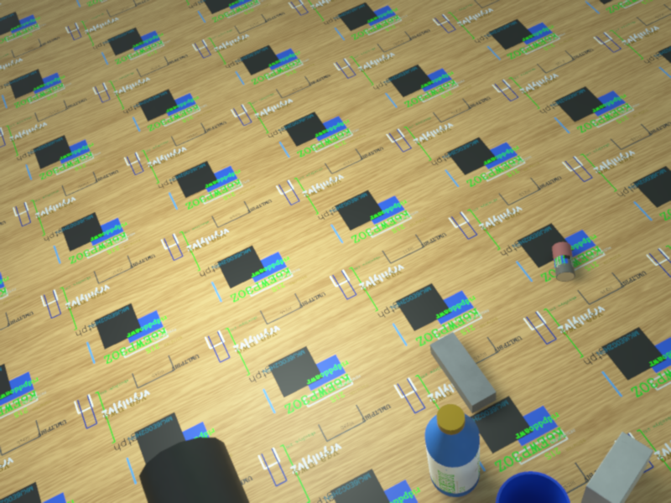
**Question:** What distance separates the battery @ (563, 261) from the camera?
A: 1141 millimeters B: 609 millimeters
**Answer:** A: 1141 millimeters

**Question:** How far into the scene is the block @ (463, 372), counting from the camera?
A: 544 millimeters B: 4148 millimeters C: 1070 millimeters D: 2107 millimeters
**Answer:** C: 1070 millimeters

**Question:** checking depth order, the bottle @ (453, 451) or the spot at pixel (13, 238) nearer the camera?
A: the spot at pixel (13, 238) B: the bottle @ (453, 451)
**Answer:** B: the bottle @ (453, 451)

